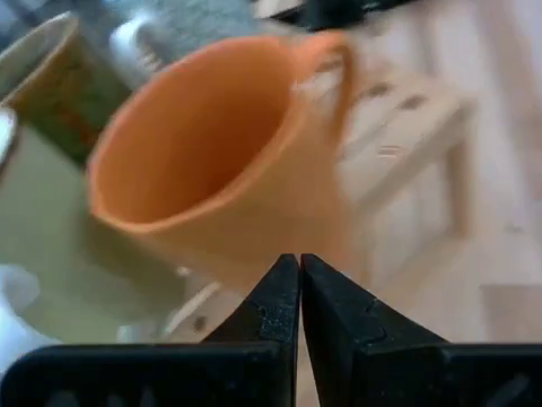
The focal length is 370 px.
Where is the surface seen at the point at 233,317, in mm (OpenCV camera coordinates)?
(-7, 21, 67)

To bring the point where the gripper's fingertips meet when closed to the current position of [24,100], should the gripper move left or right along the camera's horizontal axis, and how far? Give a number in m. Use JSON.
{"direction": "left", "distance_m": 0.138}

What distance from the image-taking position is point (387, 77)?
0.799 feet

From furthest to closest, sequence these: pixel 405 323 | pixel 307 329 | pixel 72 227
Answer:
pixel 72 227, pixel 307 329, pixel 405 323

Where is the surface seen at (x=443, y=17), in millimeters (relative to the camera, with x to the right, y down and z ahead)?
(242, -262, 518)

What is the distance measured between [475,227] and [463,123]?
15.5cm

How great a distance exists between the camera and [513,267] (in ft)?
0.996

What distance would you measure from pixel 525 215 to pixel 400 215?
0.106 m

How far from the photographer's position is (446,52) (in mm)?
475

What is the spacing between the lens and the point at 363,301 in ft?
0.244

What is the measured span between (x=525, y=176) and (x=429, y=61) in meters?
0.213

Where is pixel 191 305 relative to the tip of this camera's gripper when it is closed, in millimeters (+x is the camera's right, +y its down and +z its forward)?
(-53, 38, 96)

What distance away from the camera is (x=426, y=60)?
0.483 metres

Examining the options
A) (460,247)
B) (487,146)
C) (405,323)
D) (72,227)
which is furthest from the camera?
(487,146)

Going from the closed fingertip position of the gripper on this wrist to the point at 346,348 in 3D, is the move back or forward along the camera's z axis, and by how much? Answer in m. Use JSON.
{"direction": "back", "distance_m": 0.045}

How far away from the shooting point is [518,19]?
0.453 m

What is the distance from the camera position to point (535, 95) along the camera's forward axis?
38.4 cm

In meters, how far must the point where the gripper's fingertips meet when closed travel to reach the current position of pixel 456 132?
0.160

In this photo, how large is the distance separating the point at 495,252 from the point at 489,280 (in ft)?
0.088

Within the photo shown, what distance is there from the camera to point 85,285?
137mm

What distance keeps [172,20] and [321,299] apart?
0.675ft

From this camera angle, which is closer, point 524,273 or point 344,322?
point 344,322

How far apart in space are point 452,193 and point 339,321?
0.794 feet

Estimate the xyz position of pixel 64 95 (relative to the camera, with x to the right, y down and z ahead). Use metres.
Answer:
(-0.114, -0.059, 0.198)

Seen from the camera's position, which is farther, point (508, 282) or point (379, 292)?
point (379, 292)

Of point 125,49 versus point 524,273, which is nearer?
point 125,49

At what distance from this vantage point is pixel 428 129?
205 millimetres
